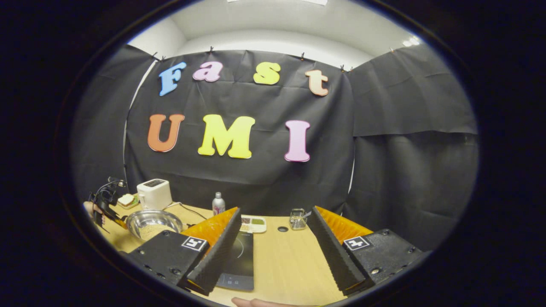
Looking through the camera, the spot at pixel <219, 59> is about 83.0 centimetres away.
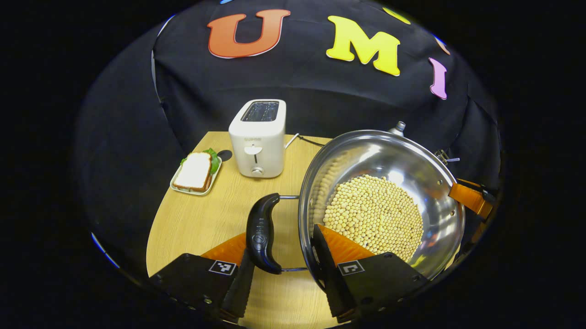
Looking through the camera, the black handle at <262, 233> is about 10.7 centimetres away.
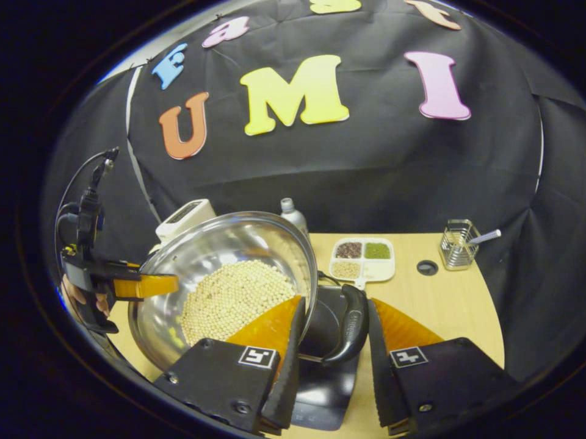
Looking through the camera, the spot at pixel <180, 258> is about 30.0 centimetres away.
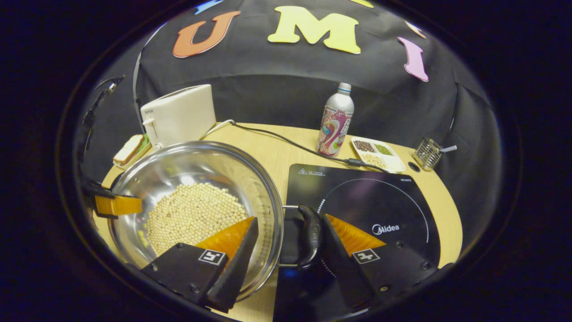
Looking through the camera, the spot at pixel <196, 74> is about 39.1 centimetres away.
